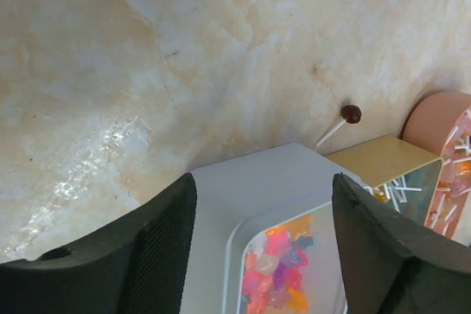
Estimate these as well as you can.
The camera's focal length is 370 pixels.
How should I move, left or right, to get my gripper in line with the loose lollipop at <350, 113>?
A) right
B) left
A
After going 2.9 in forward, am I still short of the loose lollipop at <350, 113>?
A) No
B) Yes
B
